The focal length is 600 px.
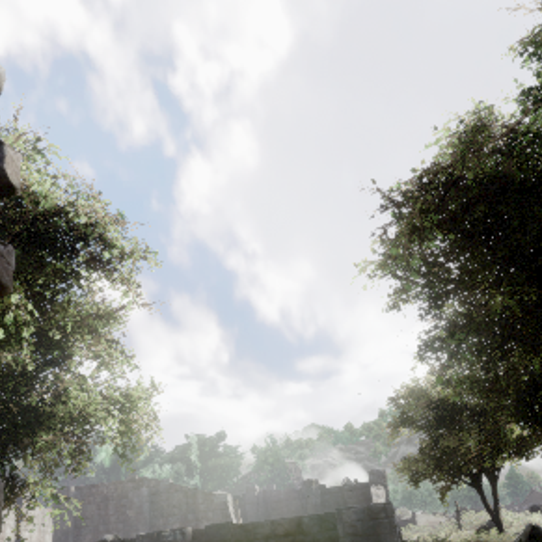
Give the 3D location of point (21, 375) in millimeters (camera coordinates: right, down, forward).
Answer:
(-4945, 2123, 11622)

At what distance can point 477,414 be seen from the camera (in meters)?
29.7

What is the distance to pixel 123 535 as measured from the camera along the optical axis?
33.5 m

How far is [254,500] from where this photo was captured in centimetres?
4096

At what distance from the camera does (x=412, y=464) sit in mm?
31777

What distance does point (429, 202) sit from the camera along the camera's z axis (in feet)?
24.6

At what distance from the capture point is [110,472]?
72.2 metres

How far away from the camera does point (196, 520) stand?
33057 mm

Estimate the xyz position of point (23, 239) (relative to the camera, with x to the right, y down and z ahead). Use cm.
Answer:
(-445, -46, 1108)

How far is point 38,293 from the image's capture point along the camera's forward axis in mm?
11517

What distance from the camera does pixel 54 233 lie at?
10.9 meters

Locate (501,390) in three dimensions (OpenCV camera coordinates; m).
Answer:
(4.24, 2.23, 10.71)
